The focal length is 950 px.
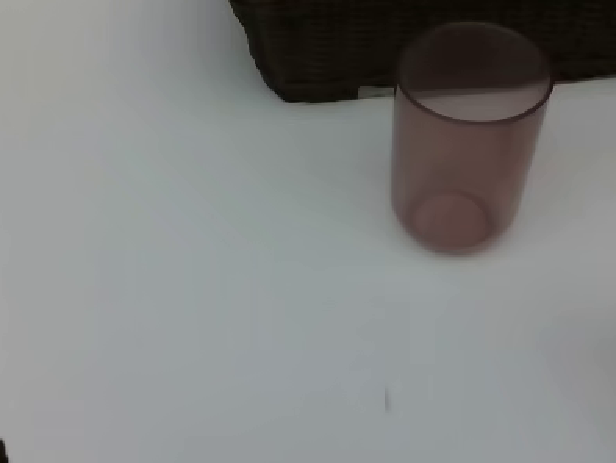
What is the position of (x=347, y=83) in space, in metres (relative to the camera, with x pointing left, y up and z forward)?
(-0.023, 0.085, 0.546)

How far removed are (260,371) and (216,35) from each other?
0.25 m

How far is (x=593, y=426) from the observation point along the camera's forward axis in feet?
1.38

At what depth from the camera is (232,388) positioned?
434 mm

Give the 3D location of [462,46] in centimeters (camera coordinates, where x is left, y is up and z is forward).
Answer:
(-7.0, 8.4, 43.6)

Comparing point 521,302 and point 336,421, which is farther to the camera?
point 521,302

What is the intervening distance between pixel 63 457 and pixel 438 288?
0.633ft

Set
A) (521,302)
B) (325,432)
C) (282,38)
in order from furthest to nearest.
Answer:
(282,38) → (521,302) → (325,432)

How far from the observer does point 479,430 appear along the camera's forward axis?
420mm

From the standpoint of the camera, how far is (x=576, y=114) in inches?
21.63

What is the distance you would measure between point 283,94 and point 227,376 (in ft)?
0.61

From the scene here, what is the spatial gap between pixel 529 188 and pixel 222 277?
0.17m

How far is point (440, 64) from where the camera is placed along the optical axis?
433mm

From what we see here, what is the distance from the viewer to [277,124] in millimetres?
548

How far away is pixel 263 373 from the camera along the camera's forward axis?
0.44 m

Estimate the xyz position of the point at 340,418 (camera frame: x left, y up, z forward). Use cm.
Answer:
(-1.4, -8.3, 42.4)

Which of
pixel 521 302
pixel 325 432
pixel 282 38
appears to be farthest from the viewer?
pixel 282 38

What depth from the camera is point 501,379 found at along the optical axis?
0.44 m

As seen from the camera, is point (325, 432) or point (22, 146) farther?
point (22, 146)

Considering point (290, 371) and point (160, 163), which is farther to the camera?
point (160, 163)

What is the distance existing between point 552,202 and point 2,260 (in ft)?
0.94

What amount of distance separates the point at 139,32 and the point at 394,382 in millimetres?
297

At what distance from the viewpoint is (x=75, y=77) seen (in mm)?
576
